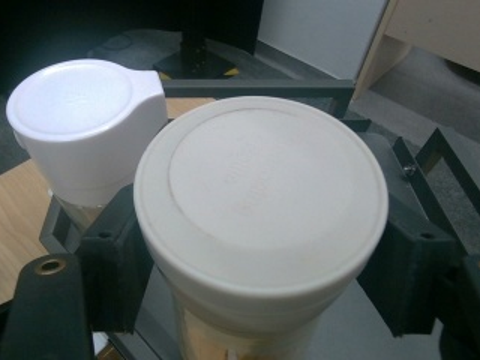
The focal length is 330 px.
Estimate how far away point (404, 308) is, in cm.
7.3
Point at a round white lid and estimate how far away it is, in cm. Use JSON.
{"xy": [261, 186], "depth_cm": 7.3}
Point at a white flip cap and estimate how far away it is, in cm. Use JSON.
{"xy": [86, 119], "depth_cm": 13.3}
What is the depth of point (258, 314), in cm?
6.3
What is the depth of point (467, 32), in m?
1.234
